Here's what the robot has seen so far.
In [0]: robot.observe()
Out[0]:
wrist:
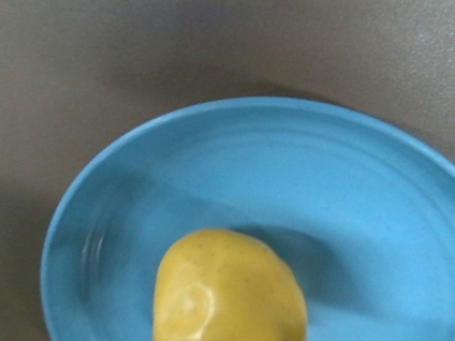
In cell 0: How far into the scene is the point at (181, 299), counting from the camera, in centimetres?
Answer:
13.3
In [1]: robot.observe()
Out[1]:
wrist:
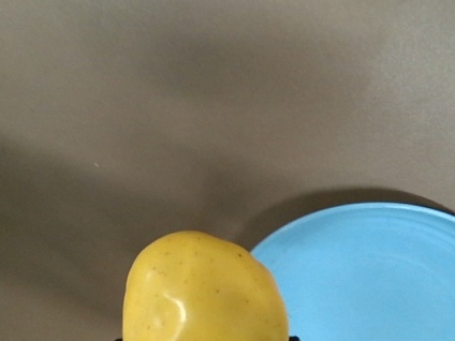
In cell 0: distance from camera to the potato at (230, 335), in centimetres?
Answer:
12.9
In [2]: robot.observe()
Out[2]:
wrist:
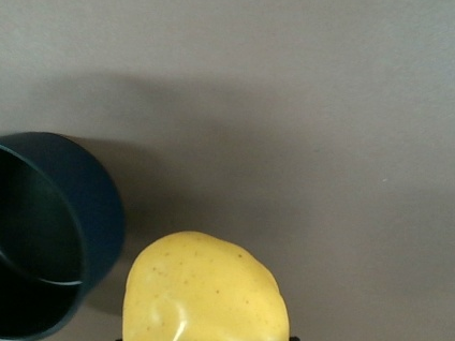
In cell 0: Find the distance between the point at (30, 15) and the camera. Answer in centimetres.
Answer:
16.8
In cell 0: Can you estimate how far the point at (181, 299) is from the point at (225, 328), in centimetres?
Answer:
1.7
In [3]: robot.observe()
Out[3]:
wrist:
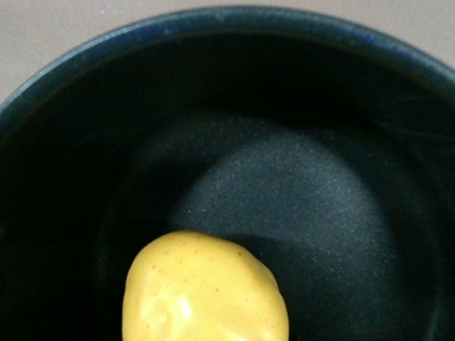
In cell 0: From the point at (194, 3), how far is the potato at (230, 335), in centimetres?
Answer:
11.5
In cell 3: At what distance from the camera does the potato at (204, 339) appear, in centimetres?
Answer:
11.2
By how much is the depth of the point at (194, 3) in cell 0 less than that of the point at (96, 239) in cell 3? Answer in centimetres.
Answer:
2.9
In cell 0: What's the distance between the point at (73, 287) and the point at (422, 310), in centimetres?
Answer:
14.8
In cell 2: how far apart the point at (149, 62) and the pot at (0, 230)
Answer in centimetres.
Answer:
22.7
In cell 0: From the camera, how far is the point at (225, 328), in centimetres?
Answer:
12.9
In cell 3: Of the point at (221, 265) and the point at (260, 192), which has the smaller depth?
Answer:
point at (221, 265)
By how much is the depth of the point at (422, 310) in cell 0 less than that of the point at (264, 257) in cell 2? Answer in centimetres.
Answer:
20.5
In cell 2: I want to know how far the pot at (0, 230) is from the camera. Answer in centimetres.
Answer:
40.8
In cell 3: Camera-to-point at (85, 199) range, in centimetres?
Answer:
16.7
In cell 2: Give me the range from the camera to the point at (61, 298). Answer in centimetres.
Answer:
38.2
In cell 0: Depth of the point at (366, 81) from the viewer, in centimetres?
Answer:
14.6
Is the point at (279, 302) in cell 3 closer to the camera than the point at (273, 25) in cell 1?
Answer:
Yes
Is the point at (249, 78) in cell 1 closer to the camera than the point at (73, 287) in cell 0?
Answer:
No
